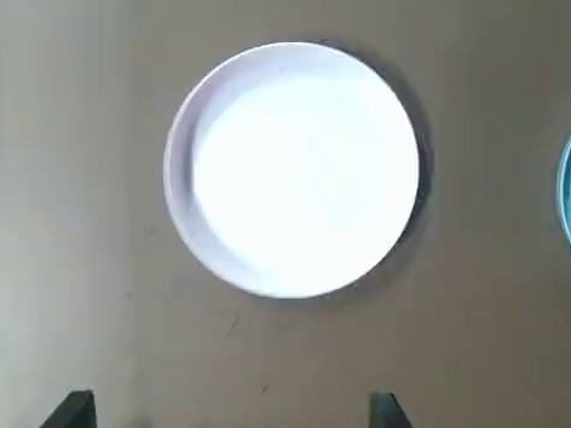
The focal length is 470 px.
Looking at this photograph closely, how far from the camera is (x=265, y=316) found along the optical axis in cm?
37.0

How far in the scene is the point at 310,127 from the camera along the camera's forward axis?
0.36m

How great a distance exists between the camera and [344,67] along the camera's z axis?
13.68 inches

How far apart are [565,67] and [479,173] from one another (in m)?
0.10

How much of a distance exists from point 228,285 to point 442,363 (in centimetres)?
18.1

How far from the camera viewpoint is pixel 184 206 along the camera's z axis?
0.36m

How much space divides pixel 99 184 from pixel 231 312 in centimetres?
14.5

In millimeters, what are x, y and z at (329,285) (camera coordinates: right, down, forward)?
(33, 55, 357)

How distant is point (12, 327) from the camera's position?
1.200 ft

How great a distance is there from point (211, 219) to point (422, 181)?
16.5cm

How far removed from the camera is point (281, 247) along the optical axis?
364 millimetres

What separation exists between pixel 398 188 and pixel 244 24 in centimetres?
16.8

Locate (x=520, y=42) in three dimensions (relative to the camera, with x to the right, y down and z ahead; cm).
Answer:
(17.4, -12.7, 36.0)

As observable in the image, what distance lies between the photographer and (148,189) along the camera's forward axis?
1.187ft

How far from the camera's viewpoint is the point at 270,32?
0.36 metres

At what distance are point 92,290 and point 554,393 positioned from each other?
379 mm

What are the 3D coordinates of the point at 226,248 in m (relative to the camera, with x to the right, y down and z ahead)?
(-0.046, 0.027, 0.363)

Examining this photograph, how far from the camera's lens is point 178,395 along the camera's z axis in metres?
0.37
